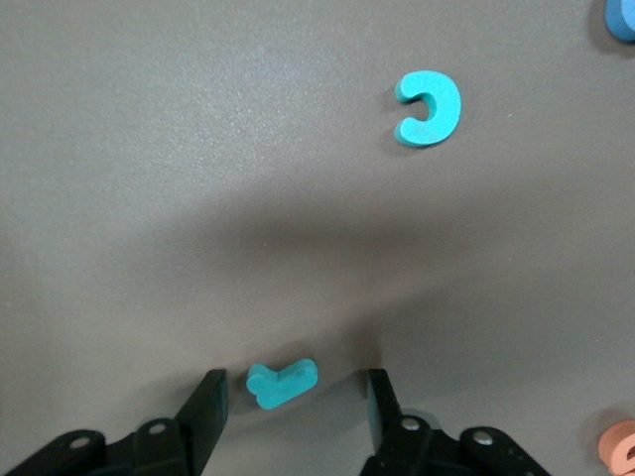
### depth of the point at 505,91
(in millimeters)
approx. 138 millimeters

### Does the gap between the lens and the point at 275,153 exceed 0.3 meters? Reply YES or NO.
NO

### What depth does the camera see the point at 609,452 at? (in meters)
approx. 0.161 meters

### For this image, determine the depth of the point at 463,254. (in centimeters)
approx. 14.7 centimeters

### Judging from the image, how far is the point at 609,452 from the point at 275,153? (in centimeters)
approx. 18.4 centimeters

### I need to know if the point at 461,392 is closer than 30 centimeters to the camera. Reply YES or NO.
YES

